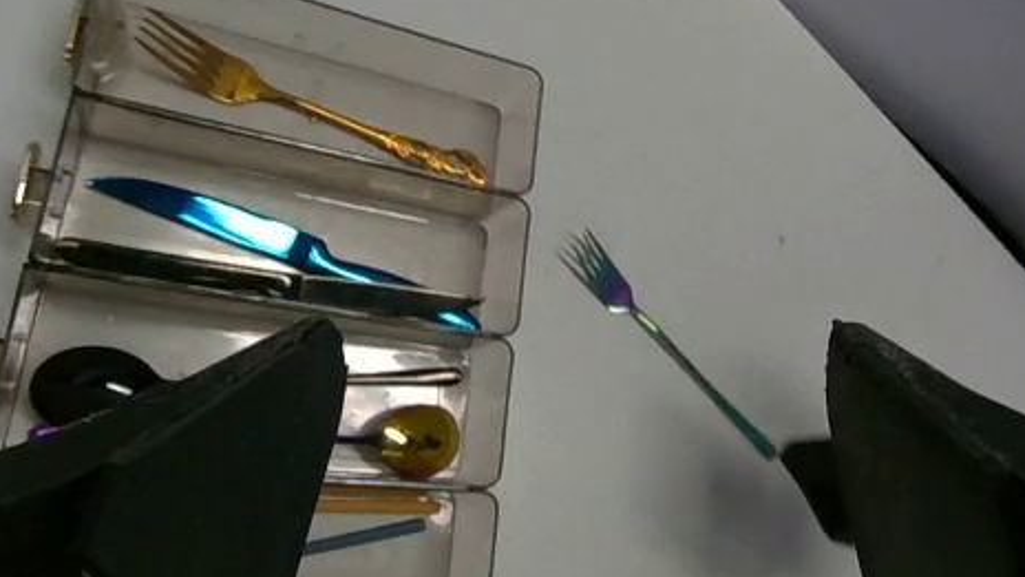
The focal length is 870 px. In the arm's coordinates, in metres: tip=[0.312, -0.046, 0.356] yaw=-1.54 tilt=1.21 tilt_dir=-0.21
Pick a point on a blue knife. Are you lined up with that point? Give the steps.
Blue knife: pixel (257, 235)
Where the gripper would land if lowered straight down: (241, 419)
Gap right in the picture ≈ -0.002 m
Gap up in the picture ≈ 0.097 m
Picture right, in the arm's axes = (cos(yaw), sin(yaw)) = (cos(-1.54), sin(-1.54)) = (0.031, -1.000)
Picture up, in the arm's axes = (-sin(yaw), cos(yaw)) = (1.000, 0.031)
Move = gap right × picture right + gap up × picture up = -0.002 × (0.031, -1.000) + 0.097 × (1.000, 0.031) = (0.097, 0.005) m
Goal = tip + move = (0.312, -0.046) + (0.097, 0.005) = (0.409, -0.041) m
Distance to move = √(0.097² + 0.005²) = 0.097 m
Lined up (within 0.02 m)? 0.097 ≥ 0.02, so no
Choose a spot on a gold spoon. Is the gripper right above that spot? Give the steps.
Gold spoon: pixel (414, 438)
Where the gripper would land if lowered straight down: (241, 419)
Gap right in the picture ≈ 0.088 m
Gap up in the picture ≈ -0.008 m
Picture right, in the arm's axes = (cos(yaw), sin(yaw)) = (cos(-1.54), sin(-1.54)) = (0.031, -1.000)
Picture up, in the arm's axes = (-sin(yaw), cos(yaw)) = (1.000, 0.031)
Move = gap right × picture right + gap up × picture up = 0.088 × (0.031, -1.000) + (-0.008) × (1.000, 0.031) = (-0.005, -0.088) m
Goal = tip + move = (0.312, -0.046) + (-0.005, -0.088) = (0.307, -0.134) m
Distance to move = √((-0.005)² + (-0.088)²) = 0.088 m
Lined up (within 0.02 m)? 0.088 ≥ 0.02, so no
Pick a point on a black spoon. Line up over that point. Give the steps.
Black spoon: pixel (78, 385)
Where the gripper would land if lowered straight down: (241, 419)
Gap right in the picture ≈ -0.075 m
Gap up in the picture ≈ 0.011 m
Picture right, in the arm's axes = (cos(yaw), sin(yaw)) = (cos(-1.54), sin(-1.54)) = (0.031, -1.000)
Picture up, in the arm's axes = (-sin(yaw), cos(yaw)) = (1.000, 0.031)
Move = gap right × picture right + gap up × picture up = -0.075 × (0.031, -1.000) + 0.011 × (1.000, 0.031) = (0.009, 0.075) m
Goal = tip + move = (0.312, -0.046) + (0.009, 0.075) = (0.321, 0.029) m
Distance to move = √(0.009² + 0.075²) = 0.076 m
Lined up before the move (within 0.02 m)? 0.076 ≥ 0.02, so no
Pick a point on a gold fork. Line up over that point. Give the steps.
Gold fork: pixel (301, 105)
Where the gripper would land if lowered straight down: (241, 419)
Gap right in the picture ≈ 0.013 m
Gap up in the picture ≈ 0.175 m
Picture right, in the arm's axes = (cos(yaw), sin(yaw)) = (cos(-1.54), sin(-1.54)) = (0.031, -1.000)
Picture up, in the arm's axes = (-sin(yaw), cos(yaw)) = (1.000, 0.031)
Move = gap right × picture right + gap up × picture up = 0.013 × (0.031, -1.000) + 0.175 × (1.000, 0.031) = (0.175, -0.008) m
Goal = tip + move = (0.312, -0.046) + (0.175, -0.008) = (0.487, -0.054) m
Distance to move = √(0.175² + (-0.008)²) = 0.175 m
Lined up before the move (within 0.02 m)? 0.175 ≥ 0.02, so no
